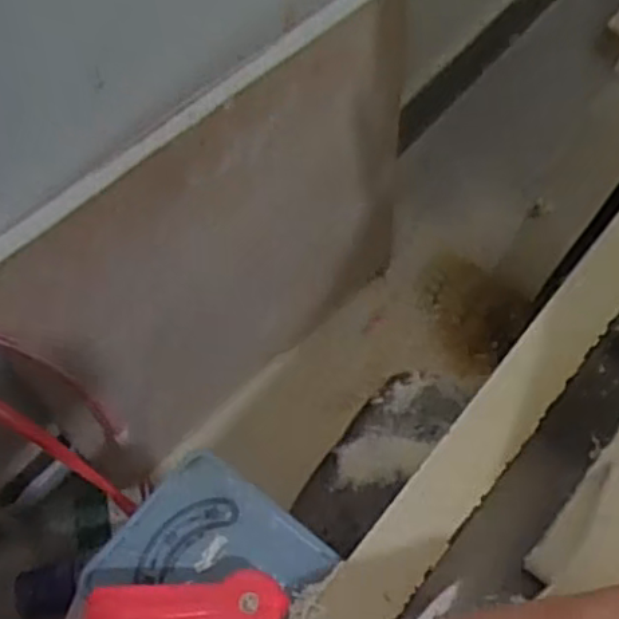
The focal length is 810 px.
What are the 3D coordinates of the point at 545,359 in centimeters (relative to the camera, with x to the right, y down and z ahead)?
(12.4, 2.6, 42.8)

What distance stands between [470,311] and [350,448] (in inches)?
19.86

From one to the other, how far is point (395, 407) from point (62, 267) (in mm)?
282

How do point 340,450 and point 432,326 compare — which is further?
point 432,326

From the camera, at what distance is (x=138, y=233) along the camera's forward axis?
67.0 cm

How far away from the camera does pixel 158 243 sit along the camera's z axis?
0.70 metres

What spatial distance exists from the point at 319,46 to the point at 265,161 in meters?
0.11

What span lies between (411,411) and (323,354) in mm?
412

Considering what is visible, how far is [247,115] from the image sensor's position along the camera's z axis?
2.193ft

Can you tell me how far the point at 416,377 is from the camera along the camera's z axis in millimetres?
673

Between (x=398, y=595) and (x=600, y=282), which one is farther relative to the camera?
(x=600, y=282)

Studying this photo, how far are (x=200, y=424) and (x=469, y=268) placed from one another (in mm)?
422

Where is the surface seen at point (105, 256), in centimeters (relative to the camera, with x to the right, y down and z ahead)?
(-16.7, -4.3, 65.8)

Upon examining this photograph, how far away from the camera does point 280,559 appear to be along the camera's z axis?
382mm

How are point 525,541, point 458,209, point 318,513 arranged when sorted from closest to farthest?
point 525,541 < point 318,513 < point 458,209

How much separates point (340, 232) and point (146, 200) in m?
0.34

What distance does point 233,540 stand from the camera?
0.39 m

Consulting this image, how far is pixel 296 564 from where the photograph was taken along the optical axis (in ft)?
1.25

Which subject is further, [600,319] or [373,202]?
[373,202]

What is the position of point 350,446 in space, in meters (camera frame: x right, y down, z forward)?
(0.031, 0.105, 0.618)

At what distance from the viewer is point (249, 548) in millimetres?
384

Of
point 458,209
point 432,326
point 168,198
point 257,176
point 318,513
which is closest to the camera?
point 318,513

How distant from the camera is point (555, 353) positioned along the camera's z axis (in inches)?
16.96
